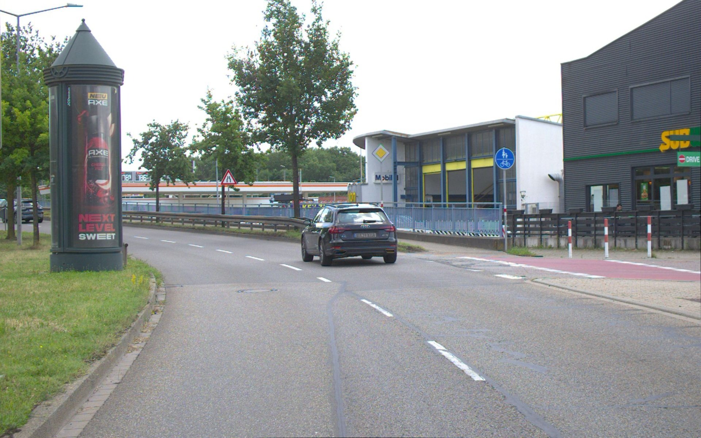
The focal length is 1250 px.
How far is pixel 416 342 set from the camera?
1395cm

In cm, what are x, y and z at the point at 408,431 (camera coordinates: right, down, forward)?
(41, 147, 851)

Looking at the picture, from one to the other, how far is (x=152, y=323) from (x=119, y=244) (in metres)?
11.2

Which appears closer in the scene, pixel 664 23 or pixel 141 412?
pixel 141 412

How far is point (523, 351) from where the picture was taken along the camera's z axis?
12.9m

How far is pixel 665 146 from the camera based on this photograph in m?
45.1

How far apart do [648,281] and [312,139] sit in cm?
2735

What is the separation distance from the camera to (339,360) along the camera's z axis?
12.6 meters

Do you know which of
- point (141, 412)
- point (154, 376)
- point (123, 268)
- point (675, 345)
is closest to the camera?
point (141, 412)

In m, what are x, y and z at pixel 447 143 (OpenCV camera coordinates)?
(5.70, -4.10, 72.16)

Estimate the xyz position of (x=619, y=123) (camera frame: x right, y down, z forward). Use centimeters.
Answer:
(1033, -345, 4768)

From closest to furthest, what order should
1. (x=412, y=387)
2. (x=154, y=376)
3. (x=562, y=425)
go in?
(x=562, y=425)
(x=412, y=387)
(x=154, y=376)

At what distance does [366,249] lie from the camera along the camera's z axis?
28.0 meters

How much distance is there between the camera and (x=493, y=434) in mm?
8366

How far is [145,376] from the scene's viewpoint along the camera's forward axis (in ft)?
37.8

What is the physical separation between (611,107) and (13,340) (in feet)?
125

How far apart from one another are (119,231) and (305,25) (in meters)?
24.5

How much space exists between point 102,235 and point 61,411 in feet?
58.9

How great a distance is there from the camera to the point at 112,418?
9.24 meters

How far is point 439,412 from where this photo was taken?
9.24 m

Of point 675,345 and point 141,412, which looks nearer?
point 141,412

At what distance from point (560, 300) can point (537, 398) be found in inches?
376

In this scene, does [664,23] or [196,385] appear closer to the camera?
[196,385]
